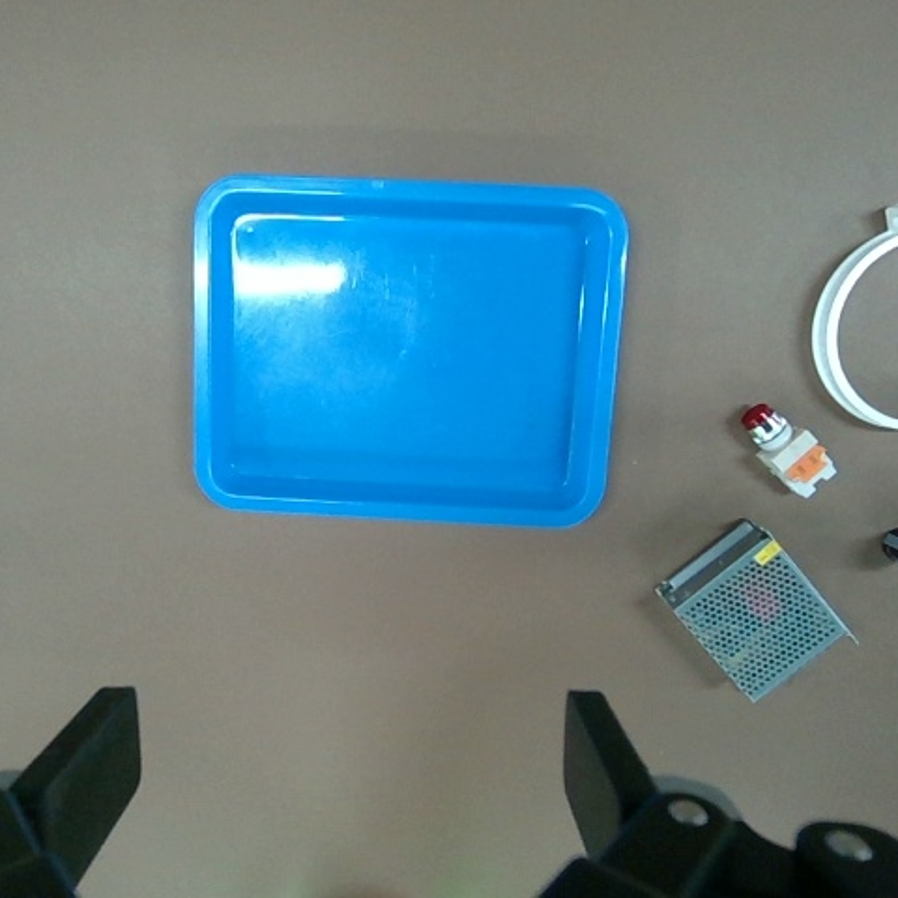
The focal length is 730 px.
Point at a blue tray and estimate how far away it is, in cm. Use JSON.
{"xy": [406, 492], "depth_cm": 60.7}
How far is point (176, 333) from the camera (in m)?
0.60
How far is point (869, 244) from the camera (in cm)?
56.1
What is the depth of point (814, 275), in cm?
57.9
